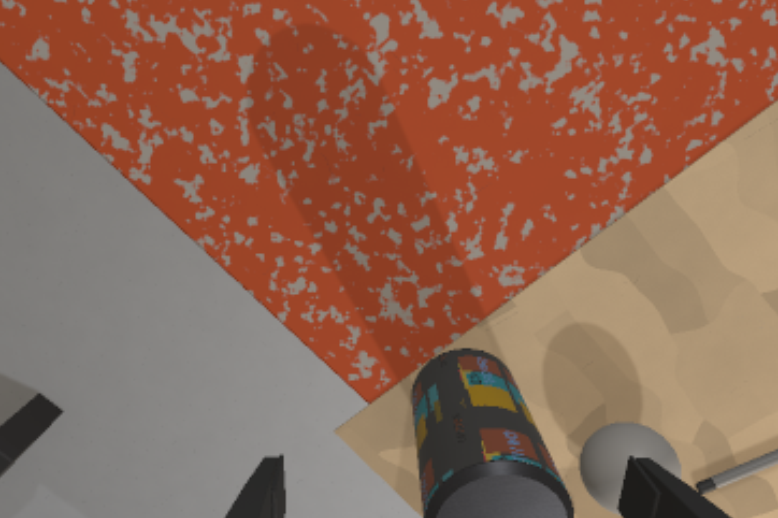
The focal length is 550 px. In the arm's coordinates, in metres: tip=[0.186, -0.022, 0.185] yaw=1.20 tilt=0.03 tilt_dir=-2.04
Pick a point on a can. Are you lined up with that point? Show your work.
Can: pixel (484, 469)
Spot straight below the gripper: (414, 276)
Gap right in the image ≈ 0.024 m
Gap up in the image ≈ -0.049 m
Image right, in the arm's axes = (cos(yaw), sin(yaw)) = (cos(1.20), sin(1.20)) = (0.362, 0.932)
Image up, in the arm's axes = (-sin(yaw), cos(yaw)) = (-0.932, 0.362)
Move = gap right · image right + gap up · image up = 0.024 · (0.362, 0.932) + (-0.049) · (-0.932, 0.362) = (0.054, 0.005) m
New position = tip + move = (0.186, -0.022) + (0.054, 0.005) = (0.240, -0.017) m
Distance to move = √(0.054² + 0.005²) = 0.054 m
Lined up (within 0.02 m)? 0.054 ≥ 0.02, so no
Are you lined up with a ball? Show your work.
Ball: pixel (613, 454)
Spot straight below the gripper: (414, 276)
Gap right in the image ≈ 0.117 m
Gap up in the image ≈ -0.094 m
Image right, in the arm's axes = (cos(yaw), sin(yaw)) = (cos(1.20), sin(1.20)) = (0.362, 0.932)
Image up, in the arm's axes = (-sin(yaw), cos(yaw)) = (-0.932, 0.362)
Move = gap right · image right + gap up · image up = 0.117 · (0.362, 0.932) + (-0.094) · (-0.932, 0.362) = (0.130, 0.075) m
New position = tip + move = (0.186, -0.022) + (0.130, 0.075) = (0.316, 0.053) m
Distance to move = √(0.130² + 0.075²) = 0.150 m
Lined up (within 0.02 m)? 0.150 ≥ 0.02, so no
